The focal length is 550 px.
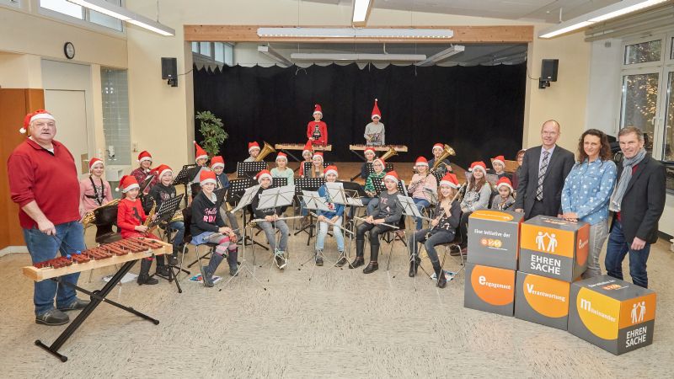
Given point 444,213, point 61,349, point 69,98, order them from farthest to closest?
point 69,98
point 444,213
point 61,349

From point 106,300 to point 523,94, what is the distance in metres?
11.3

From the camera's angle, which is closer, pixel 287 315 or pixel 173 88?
pixel 287 315

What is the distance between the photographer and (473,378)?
14.2 feet

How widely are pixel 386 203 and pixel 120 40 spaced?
6968 millimetres

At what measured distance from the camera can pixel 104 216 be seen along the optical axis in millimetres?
6379

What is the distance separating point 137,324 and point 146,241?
0.91m

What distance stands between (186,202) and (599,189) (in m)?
5.66

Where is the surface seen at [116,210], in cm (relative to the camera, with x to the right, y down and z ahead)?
(-262, 25, 648)

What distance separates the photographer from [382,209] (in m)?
7.17

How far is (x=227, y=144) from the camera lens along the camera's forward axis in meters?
15.0

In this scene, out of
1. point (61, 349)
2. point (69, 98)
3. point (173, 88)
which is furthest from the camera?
point (173, 88)

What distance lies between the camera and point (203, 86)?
567 inches

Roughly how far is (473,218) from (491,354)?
143cm

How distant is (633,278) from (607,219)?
0.64 m

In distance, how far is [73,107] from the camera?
8828 millimetres

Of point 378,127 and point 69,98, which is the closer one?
point 69,98

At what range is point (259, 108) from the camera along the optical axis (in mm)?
15578

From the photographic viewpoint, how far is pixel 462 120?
50.3ft

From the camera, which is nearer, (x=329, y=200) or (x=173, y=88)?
(x=329, y=200)

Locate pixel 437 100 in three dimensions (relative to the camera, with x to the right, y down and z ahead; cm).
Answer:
(285, -252, 1547)

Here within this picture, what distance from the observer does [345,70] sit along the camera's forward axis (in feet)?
51.2

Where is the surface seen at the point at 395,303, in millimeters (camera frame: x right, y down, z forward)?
(633, 1234, 5898)
